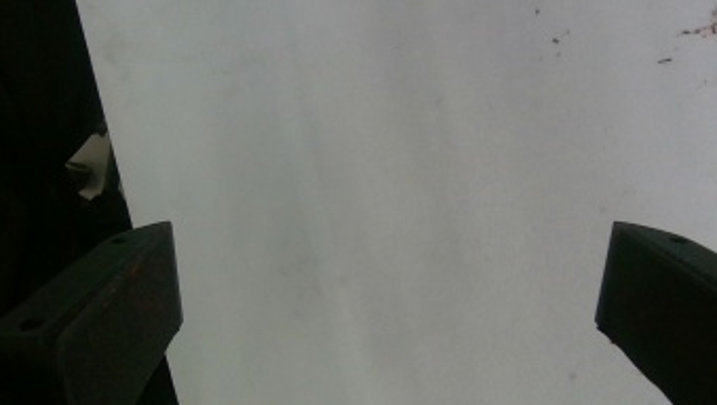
<question>Camera-to-point (304, 104) range?
Options: 0.116m | 0.190m</question>
<answer>0.190m</answer>
<question>How far off is point (195, 85) from point (498, 106)?
Options: 0.068m | 0.126m</question>
<answer>0.126m</answer>
<question>Range to point (313, 159)?
Options: 0.125m | 0.292m | 0.191m</question>
<answer>0.191m</answer>
<question>Give me the direct distance from point (304, 104) to point (308, 131).</question>
<answer>0.011m.</answer>
